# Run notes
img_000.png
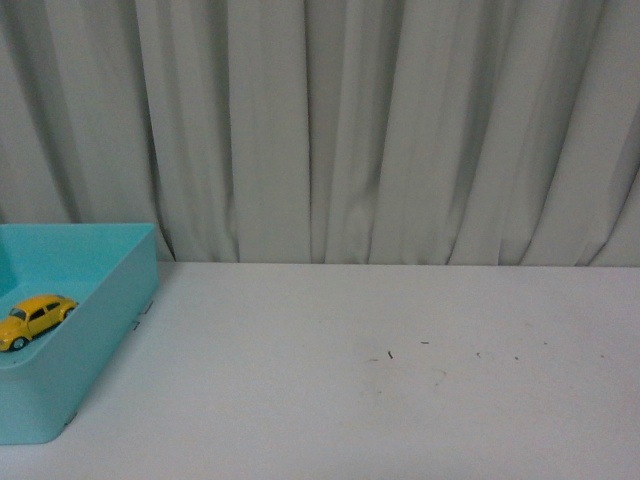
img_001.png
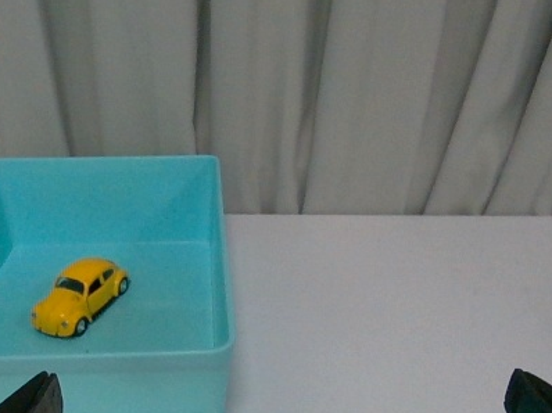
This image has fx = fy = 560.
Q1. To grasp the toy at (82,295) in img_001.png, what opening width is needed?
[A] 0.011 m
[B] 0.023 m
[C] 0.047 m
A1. [C]

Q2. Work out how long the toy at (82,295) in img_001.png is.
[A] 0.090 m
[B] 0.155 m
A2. [A]

